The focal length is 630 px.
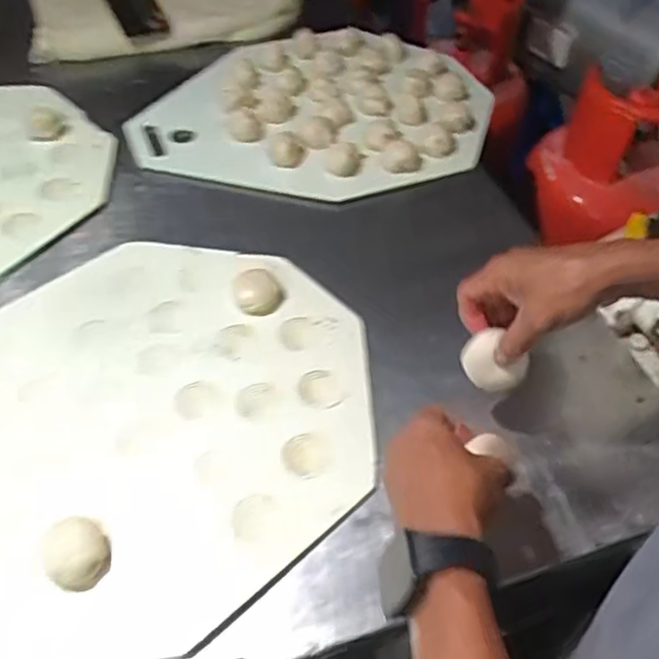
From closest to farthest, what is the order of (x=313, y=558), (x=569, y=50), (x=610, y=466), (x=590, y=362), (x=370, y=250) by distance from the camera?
1. (x=313, y=558)
2. (x=610, y=466)
3. (x=590, y=362)
4. (x=370, y=250)
5. (x=569, y=50)

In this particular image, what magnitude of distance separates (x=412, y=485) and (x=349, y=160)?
508 mm

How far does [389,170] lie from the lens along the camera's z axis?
0.793m

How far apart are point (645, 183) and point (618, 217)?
6.8cm

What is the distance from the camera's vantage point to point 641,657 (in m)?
0.277

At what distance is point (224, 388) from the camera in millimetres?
594

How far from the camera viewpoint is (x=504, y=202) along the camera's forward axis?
76.3 cm

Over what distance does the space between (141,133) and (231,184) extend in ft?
0.497

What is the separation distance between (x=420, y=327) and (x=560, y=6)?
3.095 ft

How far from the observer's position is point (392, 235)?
73.3cm

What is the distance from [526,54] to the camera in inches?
47.90

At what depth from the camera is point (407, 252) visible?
71.4cm

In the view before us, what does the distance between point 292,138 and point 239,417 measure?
0.374 metres

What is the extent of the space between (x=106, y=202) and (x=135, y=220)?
4.4 centimetres

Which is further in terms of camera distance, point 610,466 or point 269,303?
point 269,303

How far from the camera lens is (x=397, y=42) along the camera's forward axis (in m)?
0.950

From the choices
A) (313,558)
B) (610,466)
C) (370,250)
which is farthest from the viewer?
(370,250)

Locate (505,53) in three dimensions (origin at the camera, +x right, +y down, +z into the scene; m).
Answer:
(0.330, -0.519, 1.178)

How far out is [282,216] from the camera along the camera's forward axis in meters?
0.746

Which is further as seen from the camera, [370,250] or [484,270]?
[370,250]

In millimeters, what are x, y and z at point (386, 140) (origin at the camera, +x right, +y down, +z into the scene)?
(74, -247, 819)

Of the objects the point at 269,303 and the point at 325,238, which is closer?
the point at 269,303

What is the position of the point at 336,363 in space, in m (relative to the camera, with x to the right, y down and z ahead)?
(0.007, 0.034, 0.612)
